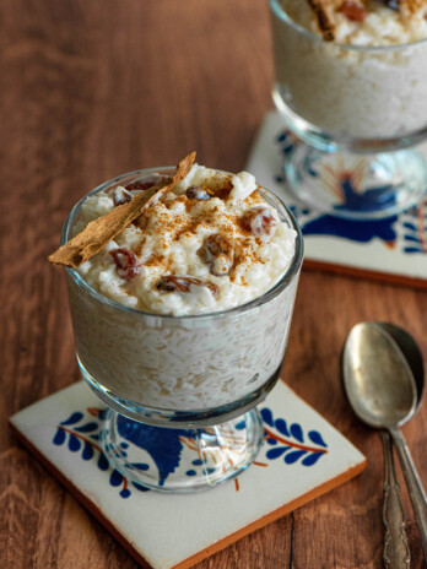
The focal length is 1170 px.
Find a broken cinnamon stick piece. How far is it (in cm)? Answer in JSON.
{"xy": [114, 221], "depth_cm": 39.1}
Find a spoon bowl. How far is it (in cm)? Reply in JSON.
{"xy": [378, 378], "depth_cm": 47.5}
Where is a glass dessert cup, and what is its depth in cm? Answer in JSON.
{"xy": [182, 374], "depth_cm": 38.3}
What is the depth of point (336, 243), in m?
0.554
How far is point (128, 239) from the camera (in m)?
0.390
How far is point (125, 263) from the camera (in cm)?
37.7
